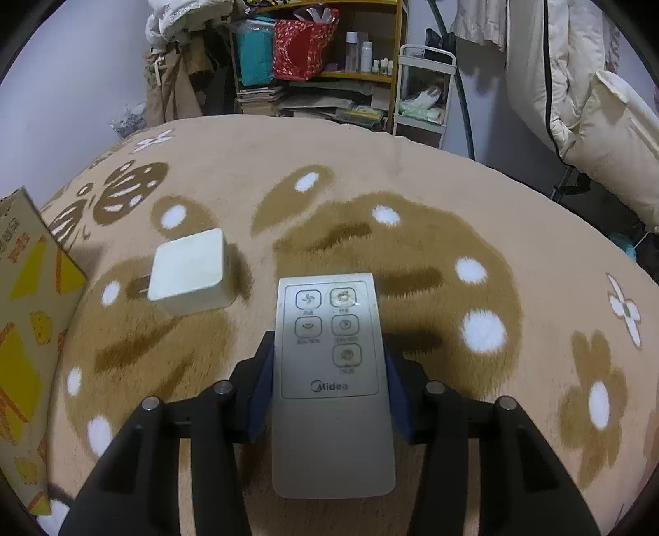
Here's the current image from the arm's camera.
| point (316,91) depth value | 34 in. |
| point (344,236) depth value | 7 in. |
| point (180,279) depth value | 5 in. |
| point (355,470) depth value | 3 in. |
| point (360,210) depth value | 7 in. |
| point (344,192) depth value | 8 in. |
